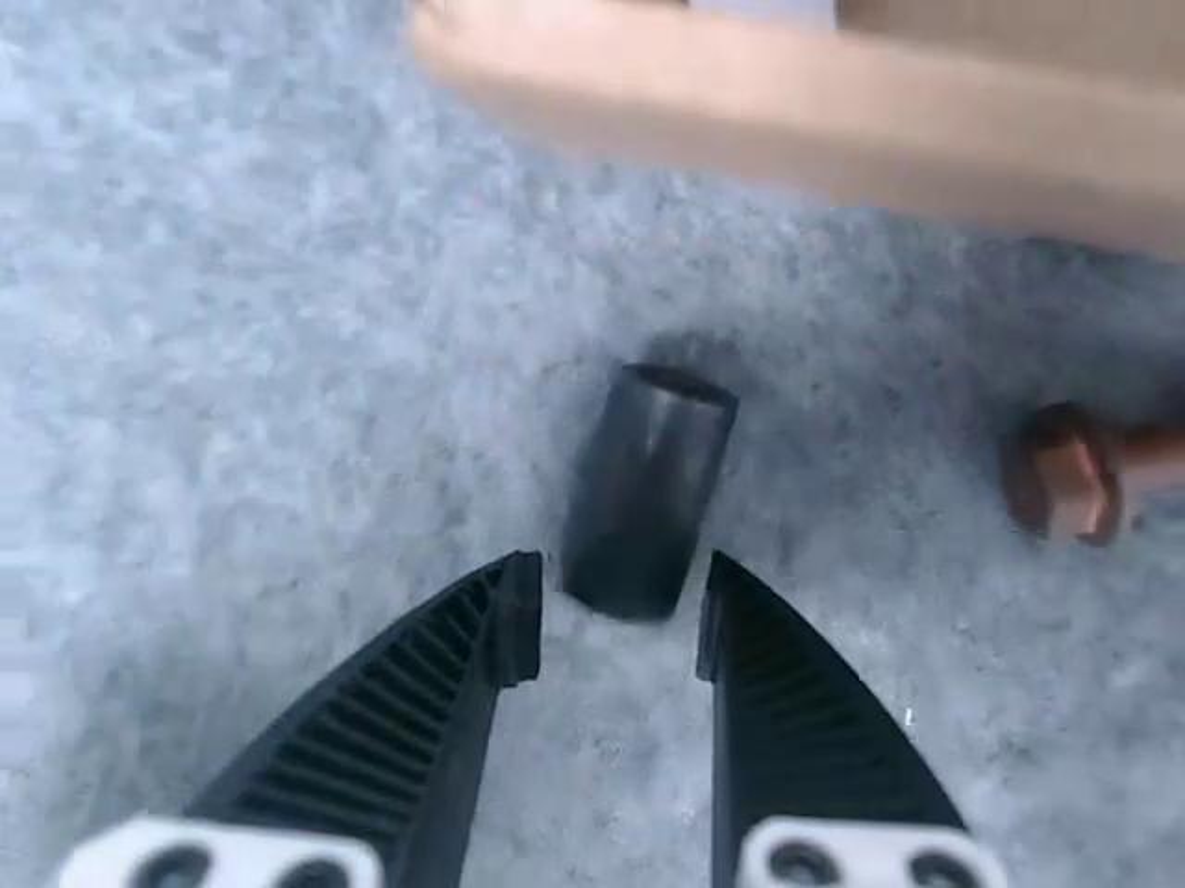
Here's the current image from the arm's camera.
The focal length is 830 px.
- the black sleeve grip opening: 0.021m
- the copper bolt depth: 0.108m
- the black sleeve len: 0.037m
